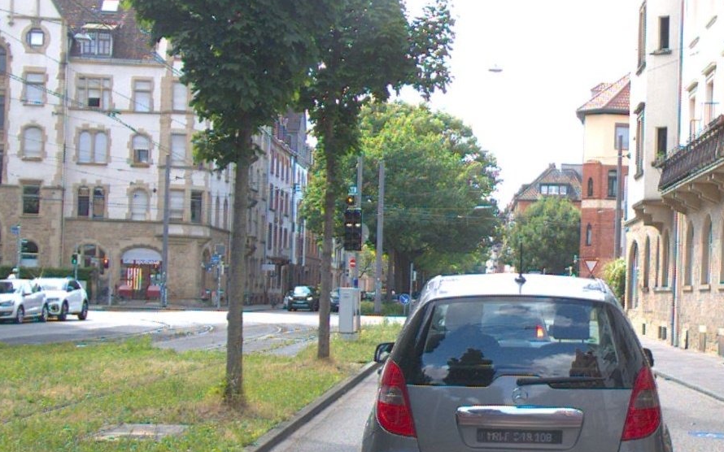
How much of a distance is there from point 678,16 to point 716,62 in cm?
737

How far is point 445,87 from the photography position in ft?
77.2

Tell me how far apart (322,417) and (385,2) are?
31.1ft

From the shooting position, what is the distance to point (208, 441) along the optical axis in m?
11.9

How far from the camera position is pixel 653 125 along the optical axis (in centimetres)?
4303

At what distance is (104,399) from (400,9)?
35.2ft

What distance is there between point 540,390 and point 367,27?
53.4 ft

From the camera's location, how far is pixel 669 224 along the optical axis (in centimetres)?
4300

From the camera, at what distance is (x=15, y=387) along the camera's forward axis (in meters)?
17.8

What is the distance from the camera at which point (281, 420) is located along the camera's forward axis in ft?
46.6

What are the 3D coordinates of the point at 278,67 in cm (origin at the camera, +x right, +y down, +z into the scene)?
(-88, -162, 1452)

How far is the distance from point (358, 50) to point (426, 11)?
137 centimetres

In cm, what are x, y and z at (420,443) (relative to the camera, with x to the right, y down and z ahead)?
(31, 110, 698)

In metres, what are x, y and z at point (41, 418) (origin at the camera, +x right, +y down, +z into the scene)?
(-3.36, 1.95, 14.37)

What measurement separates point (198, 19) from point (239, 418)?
4263mm

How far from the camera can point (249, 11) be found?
1409cm

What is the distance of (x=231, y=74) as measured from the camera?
1408 centimetres

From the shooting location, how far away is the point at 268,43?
558 inches
